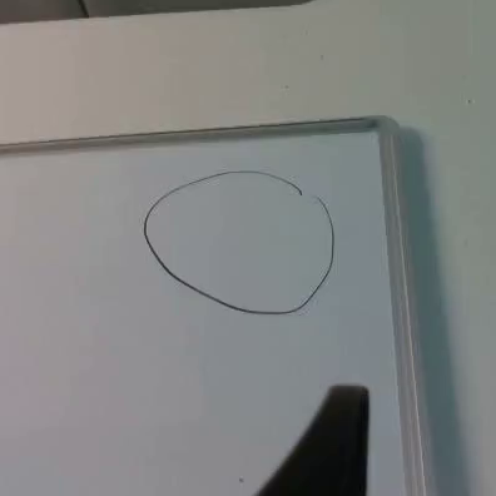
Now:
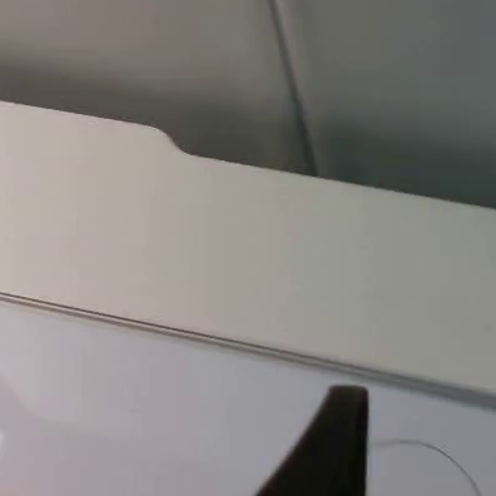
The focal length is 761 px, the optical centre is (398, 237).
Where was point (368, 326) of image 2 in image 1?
[166, 103]
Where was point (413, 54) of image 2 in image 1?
out of view
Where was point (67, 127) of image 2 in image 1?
out of view
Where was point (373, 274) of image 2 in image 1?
[162, 66]
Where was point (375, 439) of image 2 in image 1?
[191, 179]
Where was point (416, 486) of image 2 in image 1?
[241, 202]
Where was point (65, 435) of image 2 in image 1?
out of view
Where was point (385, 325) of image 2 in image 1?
[183, 99]
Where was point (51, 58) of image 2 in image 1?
out of view
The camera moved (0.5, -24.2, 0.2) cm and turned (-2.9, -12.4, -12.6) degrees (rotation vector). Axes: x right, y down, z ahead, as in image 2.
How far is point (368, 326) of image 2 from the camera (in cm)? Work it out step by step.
Same point in image 1: (166, 103)
Lens distortion: small
Without the rotation = (166, 103) rotated by (2.9, 12.4, 12.6) degrees = (372, 40)
Shift in y = 40 - 326 = -286 px
Pixels from centre = 40 - 237 = -197 px
Depth = (focal length * move down - pixels from centre * move ahead) / shift = (761 * (-24.2) - (-197) * 0.2) / (-286) = (-18416.2 - (-39.4)) / (-286) = -18376.8 / (-286) = 64.3 cm
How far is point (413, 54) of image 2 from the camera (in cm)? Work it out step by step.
Same point in image 1: out of view, so can't triangulate
Estimated depth: about 68.5 cm
